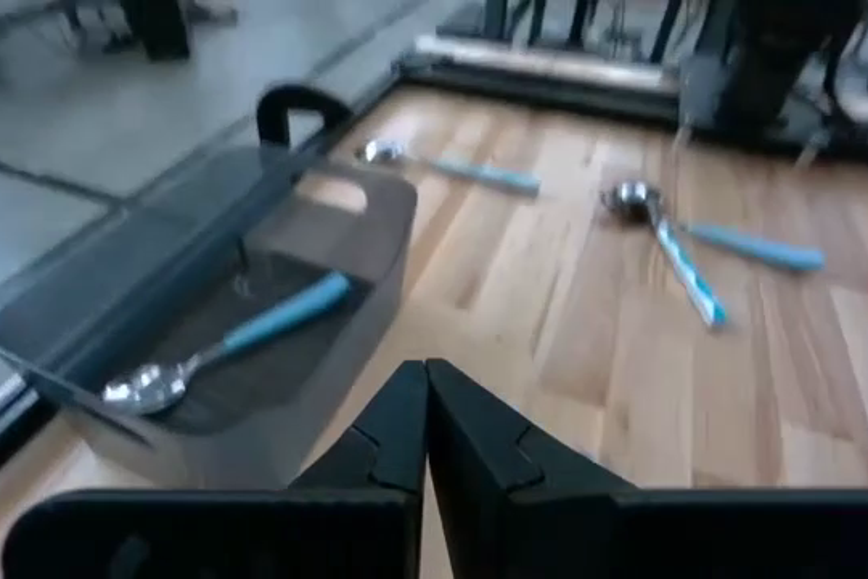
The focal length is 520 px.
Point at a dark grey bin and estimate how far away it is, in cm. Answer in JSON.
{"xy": [229, 242], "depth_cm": 37.3}
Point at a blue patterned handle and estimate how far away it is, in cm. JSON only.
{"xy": [494, 176], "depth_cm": 46.3}
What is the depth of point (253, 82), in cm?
290.2
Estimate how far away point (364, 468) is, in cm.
6.2
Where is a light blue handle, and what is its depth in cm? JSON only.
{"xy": [786, 256], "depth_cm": 37.2}
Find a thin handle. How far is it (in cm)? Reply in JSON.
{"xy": [701, 295], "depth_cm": 34.4}
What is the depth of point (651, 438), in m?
0.273
